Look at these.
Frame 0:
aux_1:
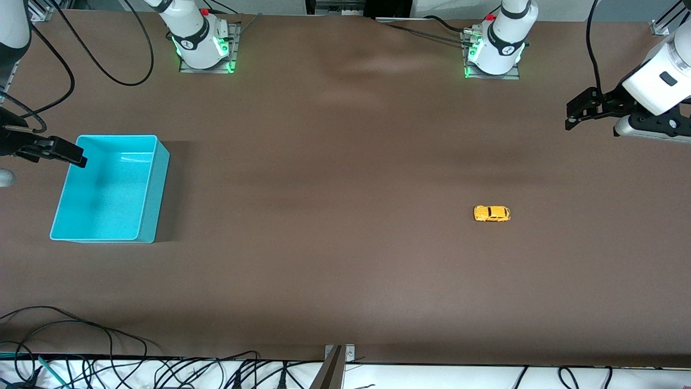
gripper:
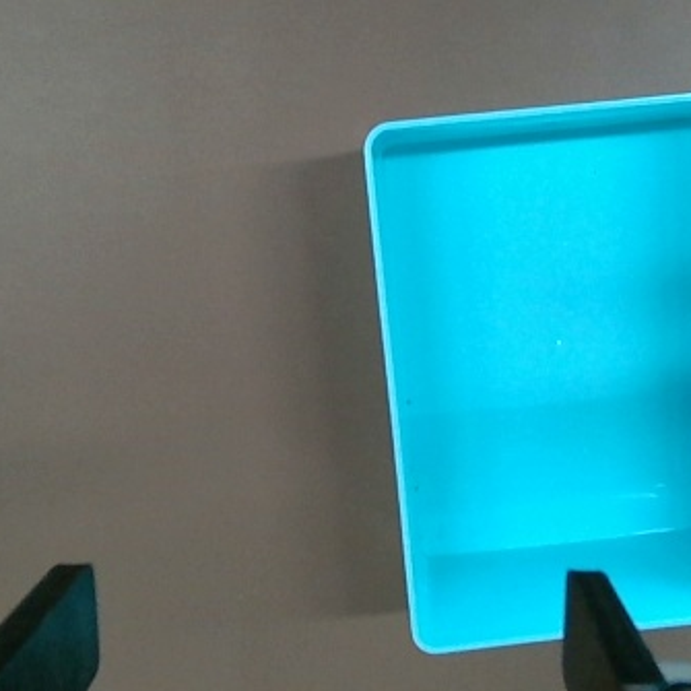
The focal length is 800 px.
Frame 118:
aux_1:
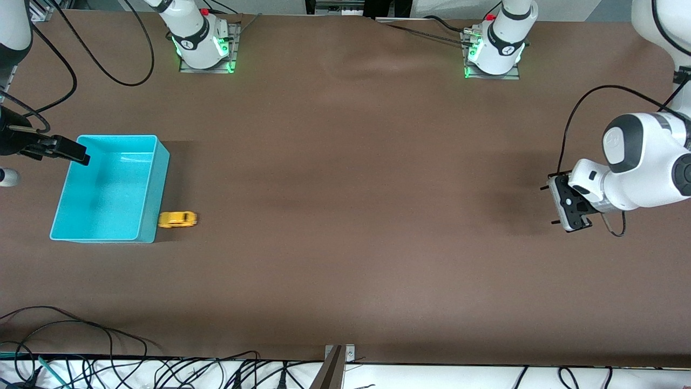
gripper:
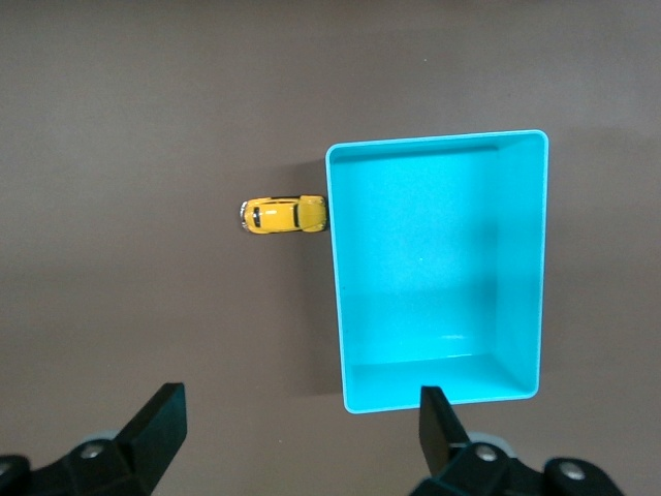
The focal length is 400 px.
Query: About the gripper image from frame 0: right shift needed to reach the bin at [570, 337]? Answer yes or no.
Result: Yes.
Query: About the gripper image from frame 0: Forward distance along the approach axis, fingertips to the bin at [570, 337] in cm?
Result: ~39.0 cm.
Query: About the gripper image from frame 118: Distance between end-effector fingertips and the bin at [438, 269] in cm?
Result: ~41.9 cm.
